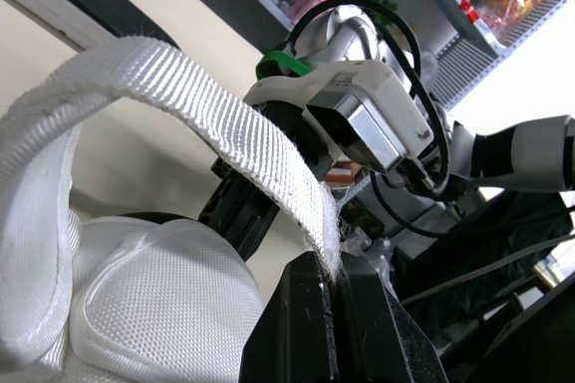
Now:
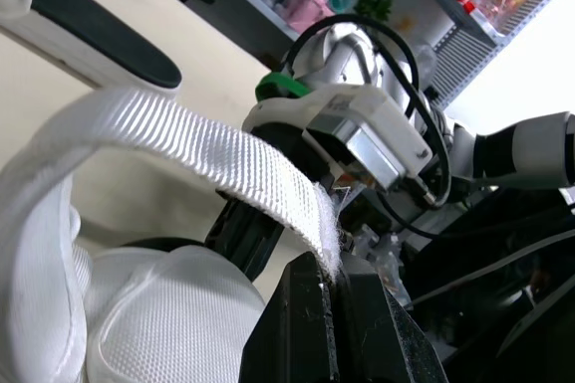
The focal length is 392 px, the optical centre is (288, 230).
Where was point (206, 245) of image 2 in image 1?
[200, 220]
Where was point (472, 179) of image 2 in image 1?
[469, 178]
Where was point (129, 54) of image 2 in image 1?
[130, 29]
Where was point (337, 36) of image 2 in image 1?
[341, 17]
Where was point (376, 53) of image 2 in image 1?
[380, 39]
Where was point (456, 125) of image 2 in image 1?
[456, 123]
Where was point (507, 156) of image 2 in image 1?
[506, 157]
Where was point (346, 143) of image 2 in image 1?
[347, 119]
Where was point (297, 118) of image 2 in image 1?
[297, 97]
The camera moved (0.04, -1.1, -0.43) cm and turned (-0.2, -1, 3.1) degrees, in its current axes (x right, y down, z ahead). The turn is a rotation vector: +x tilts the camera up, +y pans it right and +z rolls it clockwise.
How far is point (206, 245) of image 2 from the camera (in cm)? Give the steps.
Same point in image 1: (200, 220)
Lens distortion: small
With the camera's turn undone = (200, 220) rotated by (0.2, 1, -3.1) degrees = (207, 223)
Parallax in y = 223 - 245 = -22 px
Pixels from centre = 223 - 230 = -7 px
Depth = (focal length * move down - pixels from centre * move ahead) / parallax = (392 * (-1.1) - (-7) * (-0.43)) / (-22) = (-431.2 - 3.01) / (-22) = -434.21 / (-22) = 19.7 cm
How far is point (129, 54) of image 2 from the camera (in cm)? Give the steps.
Same point in image 1: (130, 29)
Lens distortion: small
With the camera's turn undone = (130, 29) rotated by (0.2, 1, -3.1) degrees = (127, 37)
Parallax in y = 37 - 54 = -17 px
Pixels from centre = 37 - 230 = -193 px
Depth = (focal length * move down - pixels from centre * move ahead) / parallax = (392 * (-1.1) - (-193) * (-0.43)) / (-17) = (-431.2 - 82.99) / (-17) = -514.19 / (-17) = 30.2 cm
